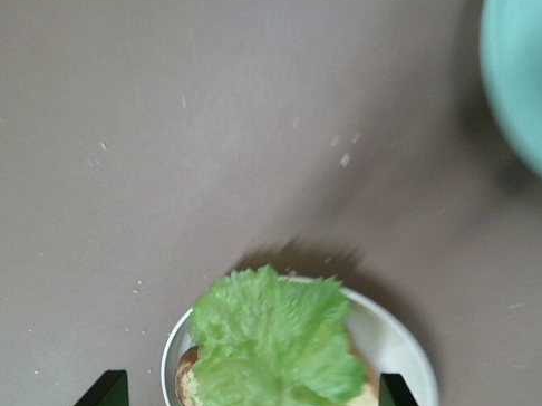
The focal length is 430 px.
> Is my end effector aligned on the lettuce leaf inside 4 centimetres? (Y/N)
N
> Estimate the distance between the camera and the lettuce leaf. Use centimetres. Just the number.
29.9
